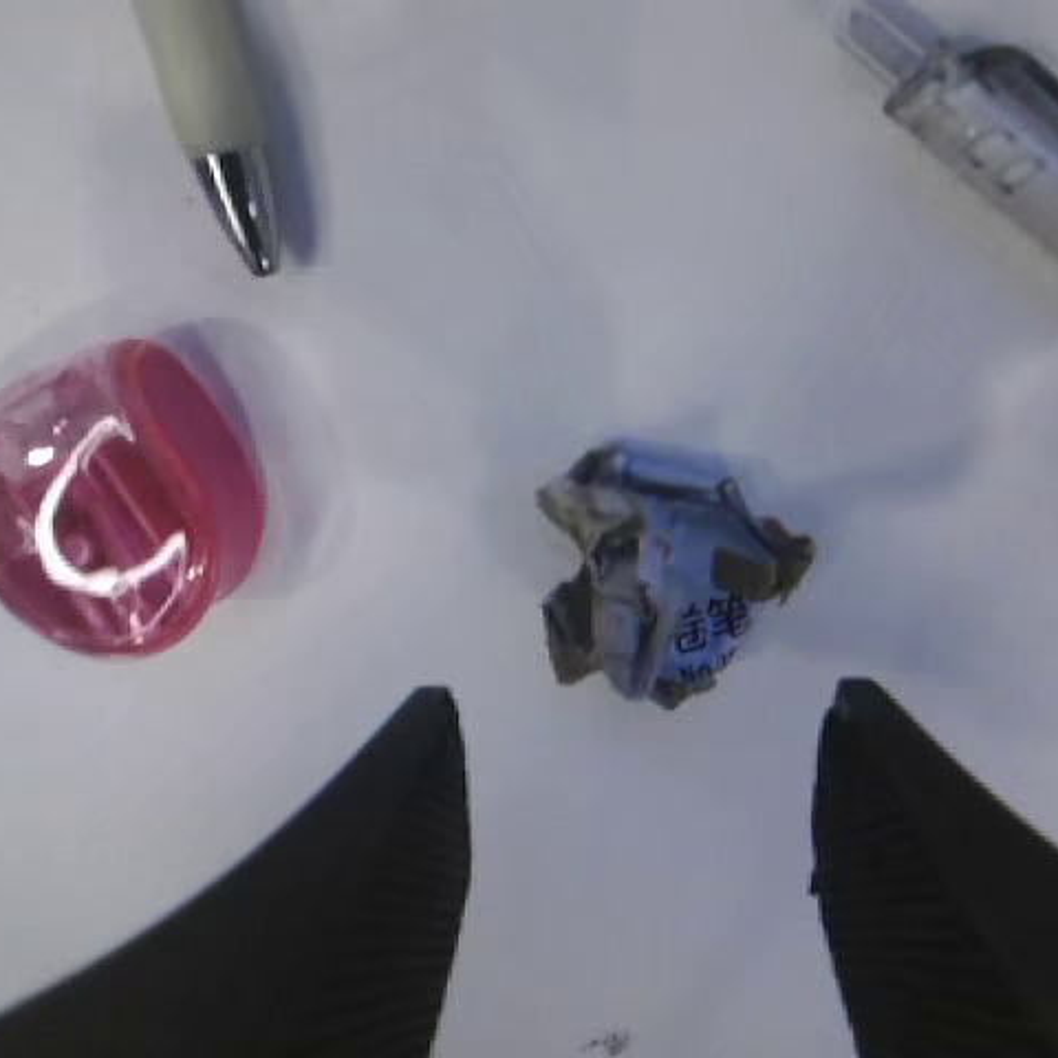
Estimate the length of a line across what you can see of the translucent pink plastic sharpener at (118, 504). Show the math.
Physical size ≈ 4.0 cm
Edge pixels: (5, 391), (217, 603)
Apparent size = √((217 − 5)² + (603 − 391)²) = 300 px
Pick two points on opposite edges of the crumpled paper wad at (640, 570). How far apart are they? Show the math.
Physical size ≈ 3.9 cm
Edge pixels: (556, 671), (729, 465)
Apparent size = √((729 − 556)² + (671 − 465)²) = 269 px
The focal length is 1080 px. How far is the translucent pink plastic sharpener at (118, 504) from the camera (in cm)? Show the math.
Distance = focal length × physical size / apparent size = 1080 × 4.0 / 300 = 14.4 cm
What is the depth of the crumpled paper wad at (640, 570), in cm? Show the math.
Distance = focal length × physical size / apparent size = 1080 × 3.9 / 269 = 15.7 cm
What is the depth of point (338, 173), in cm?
15.0
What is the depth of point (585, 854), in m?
0.180
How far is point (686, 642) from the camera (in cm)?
15.6
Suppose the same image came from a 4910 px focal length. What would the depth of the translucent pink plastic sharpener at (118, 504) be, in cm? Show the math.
Distance = focal length × physical size / apparent size = 4910 × 4.0 / 300 = 65.5 cm
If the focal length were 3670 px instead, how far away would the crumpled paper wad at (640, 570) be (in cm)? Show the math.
Distance = focal length × physical size / apparent size = 3670 × 3.9 / 269 = 53.2 cm
